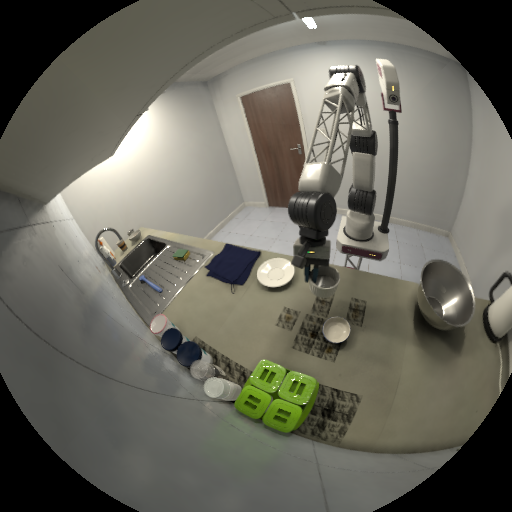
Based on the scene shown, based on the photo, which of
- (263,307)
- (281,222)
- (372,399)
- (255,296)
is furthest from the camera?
(281,222)

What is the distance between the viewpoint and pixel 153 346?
393 mm

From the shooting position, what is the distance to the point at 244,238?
2431 millimetres

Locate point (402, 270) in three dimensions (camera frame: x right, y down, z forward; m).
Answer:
(1.583, 0.157, 1.344)

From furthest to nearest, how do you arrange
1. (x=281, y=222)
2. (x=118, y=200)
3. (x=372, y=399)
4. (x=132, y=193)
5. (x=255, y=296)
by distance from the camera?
(x=281, y=222)
(x=132, y=193)
(x=118, y=200)
(x=255, y=296)
(x=372, y=399)

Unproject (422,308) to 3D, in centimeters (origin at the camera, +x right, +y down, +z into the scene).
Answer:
(49.8, 15.7, 31.3)

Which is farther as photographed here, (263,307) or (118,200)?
(118,200)

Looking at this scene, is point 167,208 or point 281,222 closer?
point 167,208

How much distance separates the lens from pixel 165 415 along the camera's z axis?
4.46 inches

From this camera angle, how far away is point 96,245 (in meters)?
0.781

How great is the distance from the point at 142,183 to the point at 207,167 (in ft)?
3.495

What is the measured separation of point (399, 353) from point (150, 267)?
4.254 feet

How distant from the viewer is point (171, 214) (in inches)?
77.51

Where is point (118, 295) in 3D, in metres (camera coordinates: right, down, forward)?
(-0.676, 0.194, 0.625)

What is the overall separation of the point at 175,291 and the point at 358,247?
1.014 metres

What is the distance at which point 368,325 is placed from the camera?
415mm

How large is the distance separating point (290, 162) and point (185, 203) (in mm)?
1613

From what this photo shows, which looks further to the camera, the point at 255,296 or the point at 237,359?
the point at 255,296

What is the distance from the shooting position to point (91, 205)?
1.072 metres

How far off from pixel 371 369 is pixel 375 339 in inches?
3.73

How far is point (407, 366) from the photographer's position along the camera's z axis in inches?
10.62

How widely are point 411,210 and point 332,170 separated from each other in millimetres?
2404

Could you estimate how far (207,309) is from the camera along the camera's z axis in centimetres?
61.8
